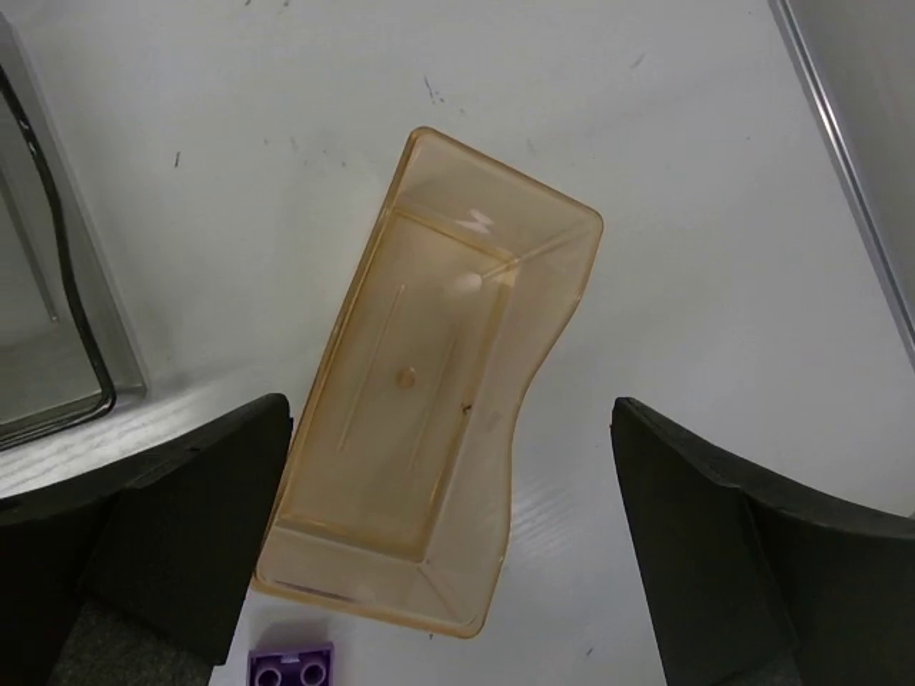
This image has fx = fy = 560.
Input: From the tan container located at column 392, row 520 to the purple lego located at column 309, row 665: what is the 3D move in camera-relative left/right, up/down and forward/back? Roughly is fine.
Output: 27mm left, 45mm down, 32mm back
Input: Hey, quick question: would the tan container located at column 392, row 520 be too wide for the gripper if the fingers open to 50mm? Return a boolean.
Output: true
